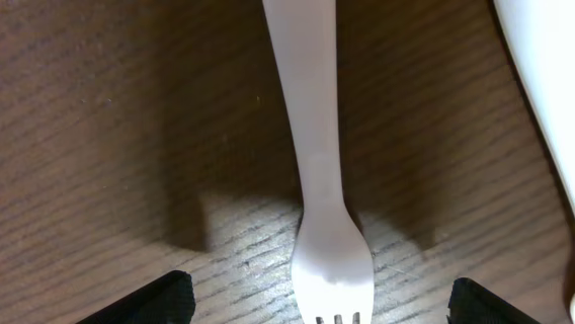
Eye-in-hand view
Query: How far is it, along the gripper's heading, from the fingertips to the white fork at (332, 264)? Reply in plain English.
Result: The approach depth from the fingertips to the white fork at (332, 264) is about 1.7 centimeters.
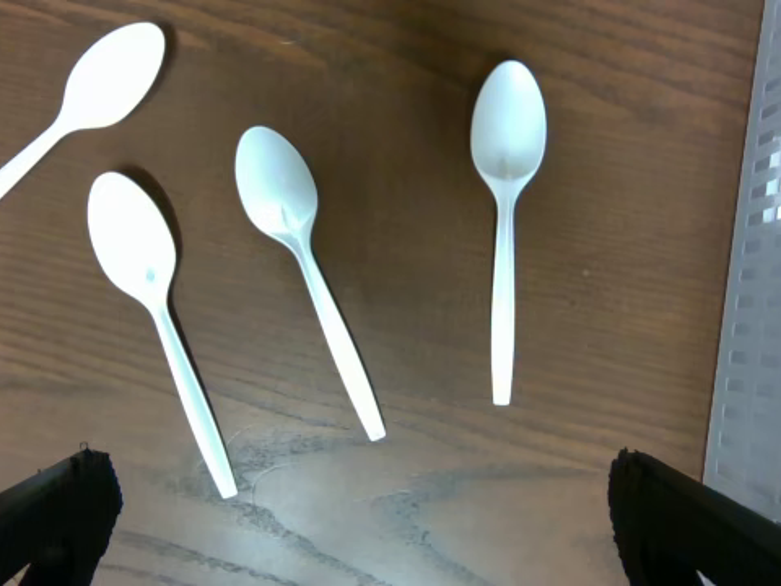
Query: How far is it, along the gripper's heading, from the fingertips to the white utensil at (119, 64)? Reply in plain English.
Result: The approach depth from the fingertips to the white utensil at (119, 64) is about 21.2 centimeters.
